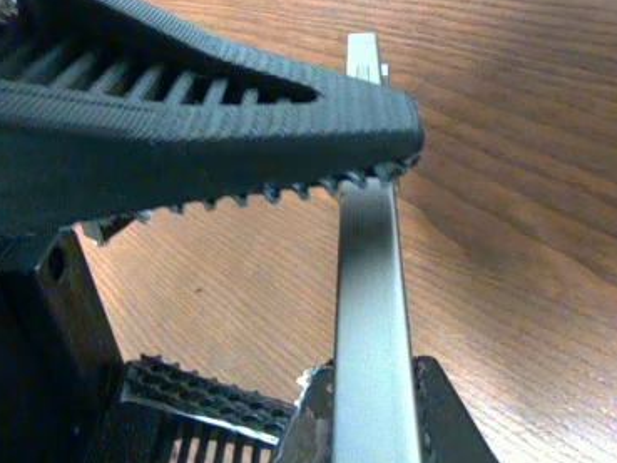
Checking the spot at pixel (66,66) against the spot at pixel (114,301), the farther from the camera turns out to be the spot at pixel (114,301).
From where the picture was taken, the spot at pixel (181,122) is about 2.5 inches away.
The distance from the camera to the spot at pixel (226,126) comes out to 2.6 inches.
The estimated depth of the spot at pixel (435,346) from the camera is 9.4 inches.
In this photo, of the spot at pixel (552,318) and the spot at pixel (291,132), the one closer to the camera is the spot at pixel (291,132).
